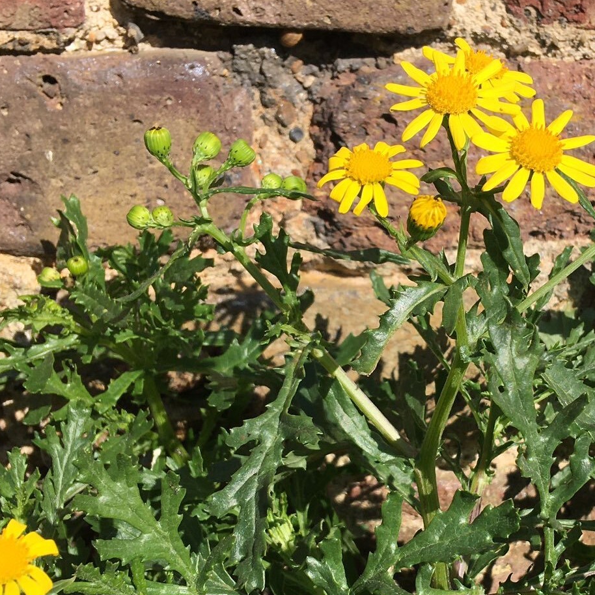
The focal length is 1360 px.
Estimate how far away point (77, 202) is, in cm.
40.6
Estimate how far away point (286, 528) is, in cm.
41.2
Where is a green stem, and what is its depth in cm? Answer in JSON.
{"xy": [579, 262], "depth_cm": 35.0}
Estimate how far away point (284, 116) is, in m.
0.42
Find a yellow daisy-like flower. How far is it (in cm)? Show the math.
Pixel: (452, 99)
Endpoints: (392, 106), (504, 94)
Span in pixels = √((504 − 392)² + (106 − 94)²) = 113 px
True span ≈ 2.9 cm
Depth = focal length × true span / span in pixels = 1360 × 2.9 / 113 = 34.9 cm
